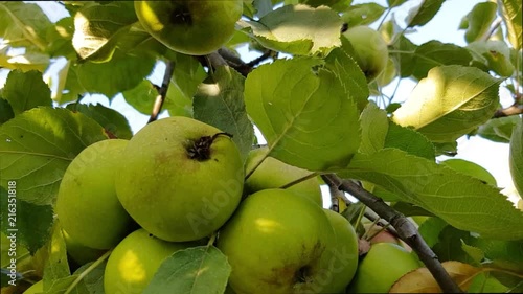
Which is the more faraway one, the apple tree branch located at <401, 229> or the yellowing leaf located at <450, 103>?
I think the yellowing leaf.

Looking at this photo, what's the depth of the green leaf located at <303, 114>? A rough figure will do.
About 50 cm.

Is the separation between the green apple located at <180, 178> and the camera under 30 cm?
no

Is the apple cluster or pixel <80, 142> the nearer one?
Going with the apple cluster.

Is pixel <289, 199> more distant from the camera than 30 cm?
yes

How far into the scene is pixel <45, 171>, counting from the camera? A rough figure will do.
62 cm.

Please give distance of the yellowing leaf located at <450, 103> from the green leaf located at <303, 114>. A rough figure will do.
Roughly 19 cm in a straight line.

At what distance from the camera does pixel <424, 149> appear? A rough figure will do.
56 cm or so.

